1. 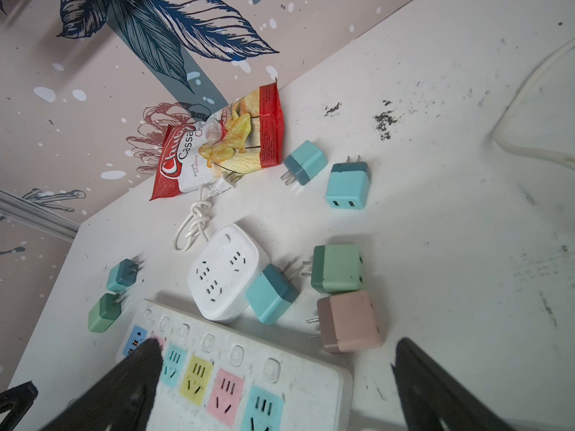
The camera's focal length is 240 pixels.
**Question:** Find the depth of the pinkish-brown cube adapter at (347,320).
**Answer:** 0.205 m.

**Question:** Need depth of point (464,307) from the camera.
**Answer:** 0.194 m.

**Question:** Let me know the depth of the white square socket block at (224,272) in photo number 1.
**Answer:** 0.288 m.

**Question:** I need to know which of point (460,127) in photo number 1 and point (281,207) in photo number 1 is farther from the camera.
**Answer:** Point (281,207) in photo number 1.

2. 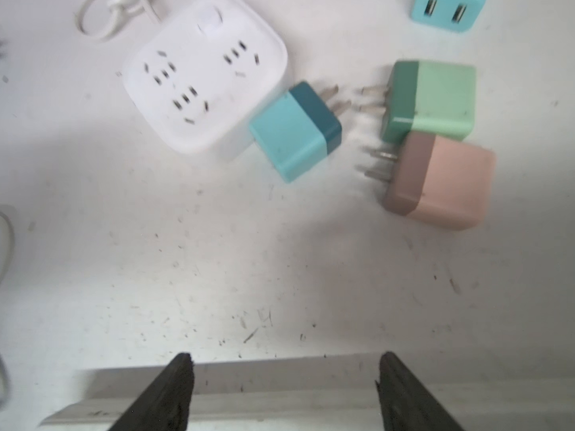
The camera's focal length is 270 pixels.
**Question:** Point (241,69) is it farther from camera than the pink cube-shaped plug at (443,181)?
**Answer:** Yes.

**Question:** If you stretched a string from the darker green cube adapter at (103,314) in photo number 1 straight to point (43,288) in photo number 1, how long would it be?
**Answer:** 0.444 m.

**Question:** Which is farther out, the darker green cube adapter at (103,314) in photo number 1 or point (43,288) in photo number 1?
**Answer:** Point (43,288) in photo number 1.

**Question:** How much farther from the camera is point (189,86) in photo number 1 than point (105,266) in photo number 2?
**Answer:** 0.302 m.

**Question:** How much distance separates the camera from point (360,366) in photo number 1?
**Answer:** 0.210 m.

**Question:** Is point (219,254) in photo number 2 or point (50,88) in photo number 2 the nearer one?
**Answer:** Point (219,254) in photo number 2.

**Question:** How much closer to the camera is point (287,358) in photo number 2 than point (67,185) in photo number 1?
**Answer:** 0.463 m.

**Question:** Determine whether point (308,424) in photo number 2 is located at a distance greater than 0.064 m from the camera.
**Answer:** Yes.

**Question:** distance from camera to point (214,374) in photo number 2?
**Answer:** 0.163 m.

